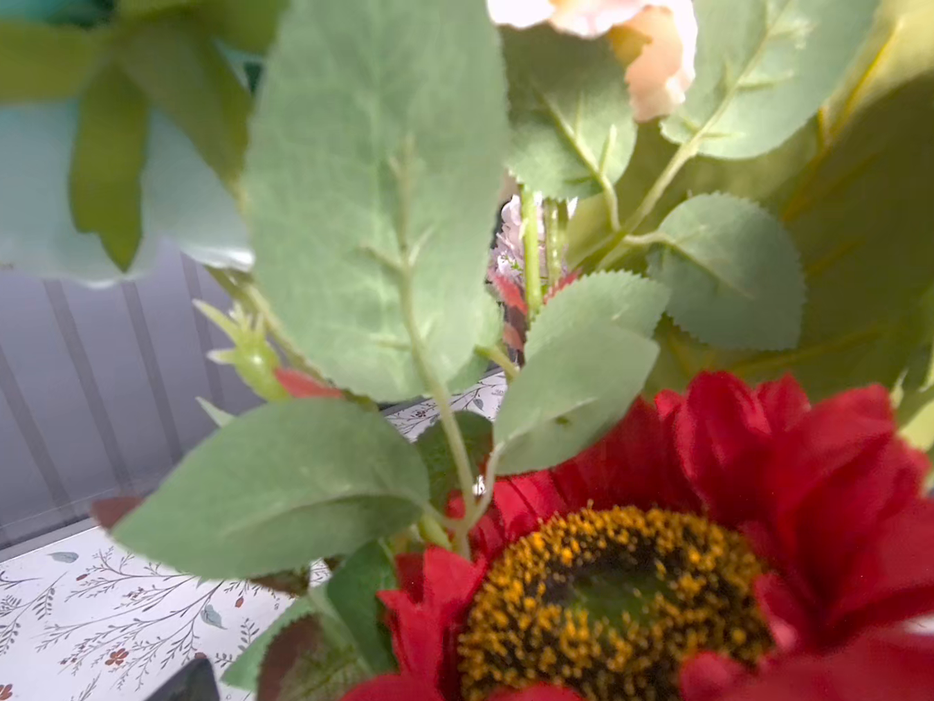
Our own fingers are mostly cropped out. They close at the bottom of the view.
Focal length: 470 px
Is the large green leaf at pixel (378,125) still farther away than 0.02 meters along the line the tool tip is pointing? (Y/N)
N
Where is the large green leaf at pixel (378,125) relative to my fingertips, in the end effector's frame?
left 0.008 meters / up 0.092 meters / forward 0.008 meters
